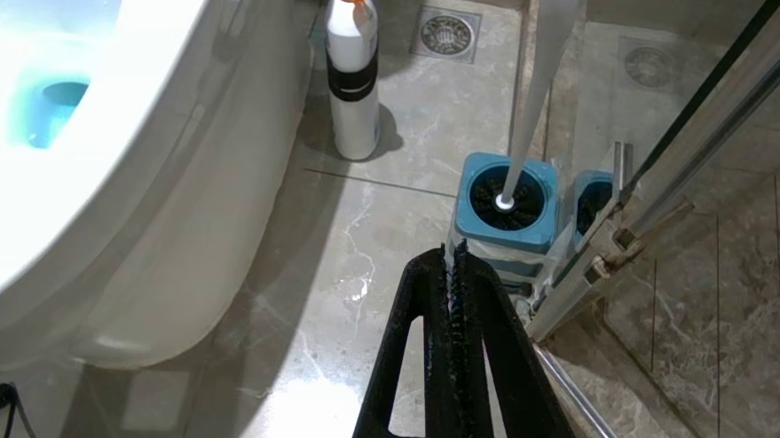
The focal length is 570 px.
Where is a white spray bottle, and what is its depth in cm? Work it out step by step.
Location: (354, 35)
Opposite edges: (327, 68), (377, 68)
Apparent size = 377 - 327 = 50 px
Physical size ≈ 5.7 cm
Depth = focal length * physical size / apparent size = 570 * 5.7 / 50 = 65.0 cm
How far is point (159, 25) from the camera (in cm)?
36.8
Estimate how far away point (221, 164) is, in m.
0.577
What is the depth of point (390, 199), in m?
0.791
